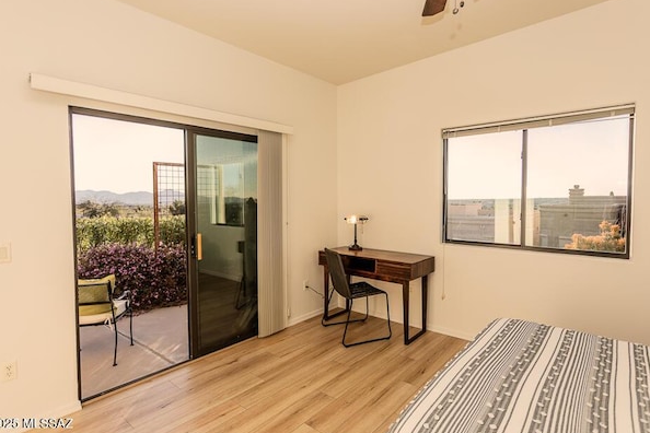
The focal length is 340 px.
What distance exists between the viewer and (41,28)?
7.04ft

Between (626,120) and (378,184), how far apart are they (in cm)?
223

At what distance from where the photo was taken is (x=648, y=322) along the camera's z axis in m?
2.48

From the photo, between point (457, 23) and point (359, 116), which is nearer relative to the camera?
point (457, 23)

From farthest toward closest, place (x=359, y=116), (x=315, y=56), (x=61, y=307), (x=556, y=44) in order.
(x=359, y=116)
(x=315, y=56)
(x=556, y=44)
(x=61, y=307)

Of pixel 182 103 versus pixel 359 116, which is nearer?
pixel 182 103

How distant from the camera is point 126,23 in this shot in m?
2.50

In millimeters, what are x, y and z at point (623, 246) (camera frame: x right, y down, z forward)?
(2317, 233, 2627)

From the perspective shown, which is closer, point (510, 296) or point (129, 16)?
point (129, 16)

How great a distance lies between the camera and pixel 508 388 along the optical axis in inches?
57.0

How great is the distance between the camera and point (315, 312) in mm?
4160

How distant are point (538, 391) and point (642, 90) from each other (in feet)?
7.91

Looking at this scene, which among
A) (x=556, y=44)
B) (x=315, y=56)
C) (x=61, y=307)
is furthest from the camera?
(x=315, y=56)

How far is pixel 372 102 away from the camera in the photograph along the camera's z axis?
13.1ft

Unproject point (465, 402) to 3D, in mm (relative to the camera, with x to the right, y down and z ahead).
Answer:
(555, 736, 1352)

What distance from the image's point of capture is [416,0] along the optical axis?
246 centimetres

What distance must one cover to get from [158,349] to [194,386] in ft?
2.90

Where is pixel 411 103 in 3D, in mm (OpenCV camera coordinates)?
(942, -1227, 3653)

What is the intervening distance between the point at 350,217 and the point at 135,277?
2791mm

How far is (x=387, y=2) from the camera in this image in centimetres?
249

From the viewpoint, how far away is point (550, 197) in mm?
2941

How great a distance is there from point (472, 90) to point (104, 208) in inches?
163

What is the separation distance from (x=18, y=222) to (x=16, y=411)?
116cm
